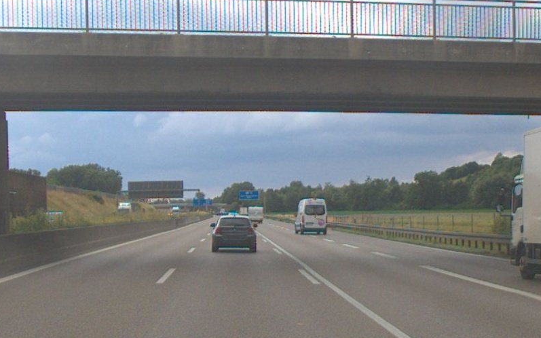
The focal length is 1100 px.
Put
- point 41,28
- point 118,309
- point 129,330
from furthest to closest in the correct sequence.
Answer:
1. point 41,28
2. point 118,309
3. point 129,330

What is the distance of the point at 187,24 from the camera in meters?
30.5

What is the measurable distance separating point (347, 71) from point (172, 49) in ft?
18.1

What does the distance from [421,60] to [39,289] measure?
14.2 m

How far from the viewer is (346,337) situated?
13.4m

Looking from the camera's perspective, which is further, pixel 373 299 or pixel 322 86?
pixel 322 86

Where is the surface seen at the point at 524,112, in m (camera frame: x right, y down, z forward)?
(9.52, -2.02, 41.24)

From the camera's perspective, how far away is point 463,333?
14.0 m

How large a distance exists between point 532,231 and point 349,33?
840 centimetres

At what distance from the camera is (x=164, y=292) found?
21.3 m

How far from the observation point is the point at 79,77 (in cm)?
3081

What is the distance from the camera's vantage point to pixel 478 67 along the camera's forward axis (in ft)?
109

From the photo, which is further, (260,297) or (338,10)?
(338,10)

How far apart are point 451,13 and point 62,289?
15.3 metres

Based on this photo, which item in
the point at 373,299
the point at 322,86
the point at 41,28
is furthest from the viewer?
the point at 322,86

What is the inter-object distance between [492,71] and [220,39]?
8.70 m

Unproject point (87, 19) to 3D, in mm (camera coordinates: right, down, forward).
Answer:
(-4952, -3858, 29849)

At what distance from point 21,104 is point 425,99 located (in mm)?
12939

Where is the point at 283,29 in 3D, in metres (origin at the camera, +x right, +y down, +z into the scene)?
(0.36, -3.76, 31.11)

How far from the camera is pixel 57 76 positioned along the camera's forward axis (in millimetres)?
30640

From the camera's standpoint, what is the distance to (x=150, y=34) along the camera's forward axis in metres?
30.2

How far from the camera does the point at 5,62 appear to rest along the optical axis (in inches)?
1180

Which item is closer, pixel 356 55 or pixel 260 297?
pixel 260 297
